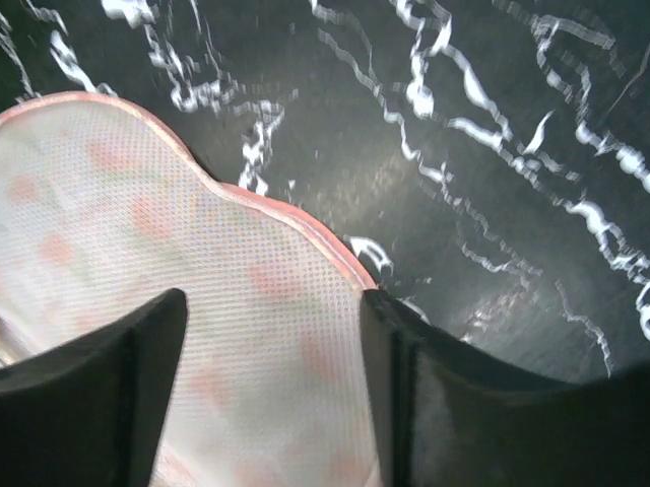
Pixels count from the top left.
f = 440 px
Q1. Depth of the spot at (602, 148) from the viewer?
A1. 236 mm

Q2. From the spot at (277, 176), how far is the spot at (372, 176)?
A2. 54 mm

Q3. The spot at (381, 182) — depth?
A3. 248 mm

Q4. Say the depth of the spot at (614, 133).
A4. 236 mm

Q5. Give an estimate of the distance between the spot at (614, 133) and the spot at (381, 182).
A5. 121 mm

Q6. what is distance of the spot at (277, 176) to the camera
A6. 254 mm

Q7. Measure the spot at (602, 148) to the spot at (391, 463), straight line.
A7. 206 mm

